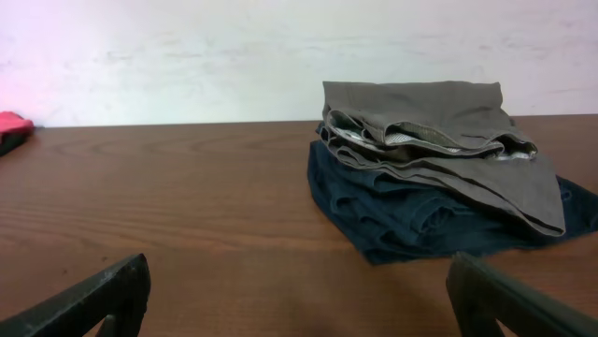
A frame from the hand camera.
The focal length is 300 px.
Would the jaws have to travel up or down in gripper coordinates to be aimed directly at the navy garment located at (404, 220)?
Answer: down
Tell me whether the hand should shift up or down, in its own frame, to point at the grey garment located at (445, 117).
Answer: down
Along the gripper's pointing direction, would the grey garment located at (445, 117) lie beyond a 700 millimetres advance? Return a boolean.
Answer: false
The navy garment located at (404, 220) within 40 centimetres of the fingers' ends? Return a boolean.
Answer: true
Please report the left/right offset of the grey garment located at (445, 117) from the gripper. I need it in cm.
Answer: right: 19.4 centimetres
